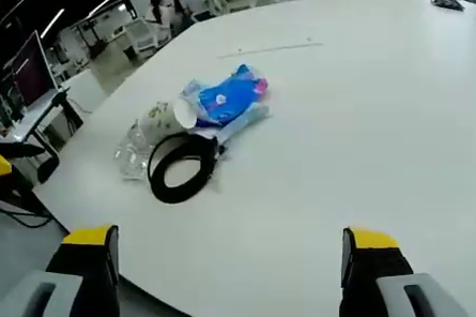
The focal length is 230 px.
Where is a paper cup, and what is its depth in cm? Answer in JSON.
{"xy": [168, 118], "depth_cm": 33.1}
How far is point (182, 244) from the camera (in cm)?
23.8
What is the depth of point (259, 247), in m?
0.207
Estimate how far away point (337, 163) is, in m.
0.248
